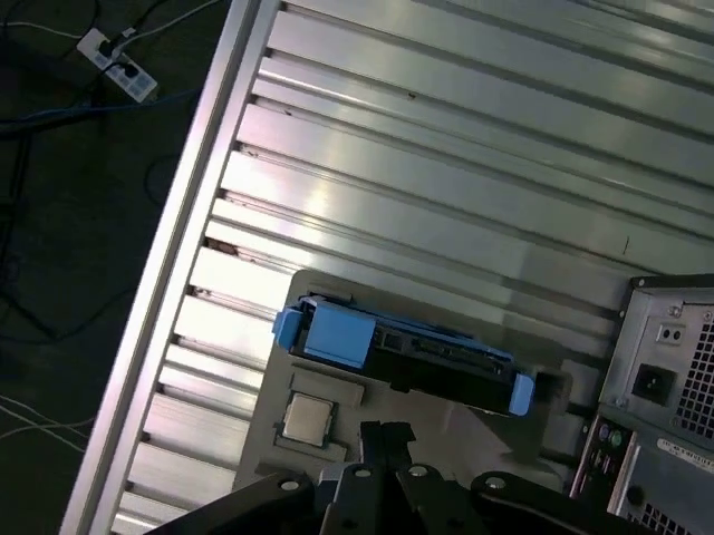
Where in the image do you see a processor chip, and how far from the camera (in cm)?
[307,418], 32.7 cm

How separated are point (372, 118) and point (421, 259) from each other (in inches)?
4.70

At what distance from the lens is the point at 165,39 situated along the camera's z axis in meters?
1.20

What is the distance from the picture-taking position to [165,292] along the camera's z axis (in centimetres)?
35.2

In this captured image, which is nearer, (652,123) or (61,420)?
(652,123)

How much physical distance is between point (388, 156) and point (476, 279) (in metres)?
0.12

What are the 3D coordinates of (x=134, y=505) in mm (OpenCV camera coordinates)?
(-171, 181, 341)

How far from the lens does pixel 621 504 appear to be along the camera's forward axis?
0.28 m

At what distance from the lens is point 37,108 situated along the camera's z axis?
1.17 m

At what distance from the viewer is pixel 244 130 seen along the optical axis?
352 millimetres

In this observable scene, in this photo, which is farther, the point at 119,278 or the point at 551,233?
the point at 119,278

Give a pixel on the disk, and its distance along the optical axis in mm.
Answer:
[430,354], 192 mm

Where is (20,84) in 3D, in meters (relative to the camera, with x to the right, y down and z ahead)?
(-0.890, -0.503, 1.167)

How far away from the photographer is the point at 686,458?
0.24 meters

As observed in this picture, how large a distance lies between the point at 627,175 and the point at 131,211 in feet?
3.83

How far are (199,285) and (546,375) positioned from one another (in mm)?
266

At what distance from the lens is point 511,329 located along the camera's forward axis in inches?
13.45

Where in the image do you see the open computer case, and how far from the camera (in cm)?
(669, 369), 29.6 cm

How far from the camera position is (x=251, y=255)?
35.3 cm

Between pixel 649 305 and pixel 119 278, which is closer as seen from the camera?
pixel 649 305
